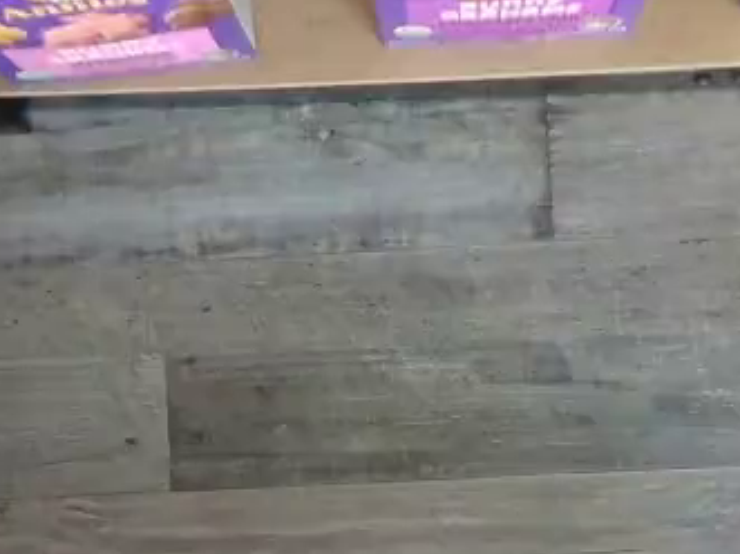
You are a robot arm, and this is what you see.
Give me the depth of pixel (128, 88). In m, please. 0.780
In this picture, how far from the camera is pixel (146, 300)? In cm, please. 83.2
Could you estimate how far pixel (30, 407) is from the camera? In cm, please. 82.8
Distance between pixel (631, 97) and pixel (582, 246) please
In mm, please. 96
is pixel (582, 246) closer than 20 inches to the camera no
